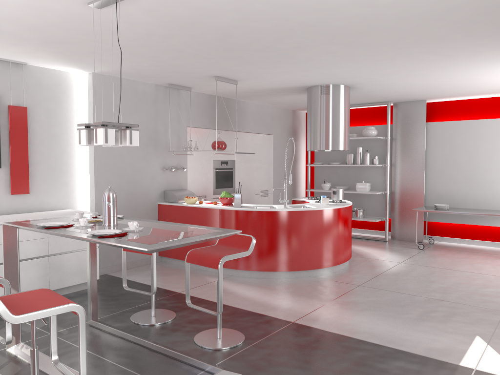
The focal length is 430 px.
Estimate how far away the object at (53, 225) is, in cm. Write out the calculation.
Opposite edges: (37, 225), (69, 223)
Real span ≈ 22.9 cm
Apparent span = √((69 − 37)² + (225 − 223)²) = 32 px
Depth = focal length × real span / apparent span = 430 × 22.9 / 32 = 307.7 cm
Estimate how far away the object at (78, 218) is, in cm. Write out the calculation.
Opposite edges: (72, 219), (88, 217)
Real span ≈ 13.2 cm
Apparent span = √((88 − 72)² + (219 − 217)²) = 16 px
Depth = focal length × real span / apparent span = 430 × 13.2 / 16 = 354.8 cm
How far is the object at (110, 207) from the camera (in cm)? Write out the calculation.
Opposite edges: (109, 186), (110, 227)
Real span ≈ 29.4 cm
Apparent span = √((110 − 109)² + (227 − 186)²) = 41 px
Depth = focal length × real span / apparent span = 430 × 29.4 / 41 = 308.3 cm
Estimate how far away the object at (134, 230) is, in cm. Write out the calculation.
Opposite edges: (122, 229), (142, 229)
Real span ≈ 13.7 cm
Apparent span = 142 − 122 = 20 px
Depth = focal length × real span / apparent span = 430 × 13.7 / 20 = 294.6 cm
